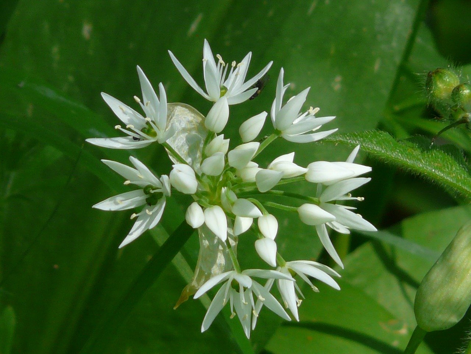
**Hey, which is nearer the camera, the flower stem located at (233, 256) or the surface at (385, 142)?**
The flower stem located at (233, 256)

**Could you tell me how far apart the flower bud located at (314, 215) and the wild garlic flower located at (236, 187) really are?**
1.1 cm

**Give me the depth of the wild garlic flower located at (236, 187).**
10.1 cm

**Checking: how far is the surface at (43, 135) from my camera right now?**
11.9 cm

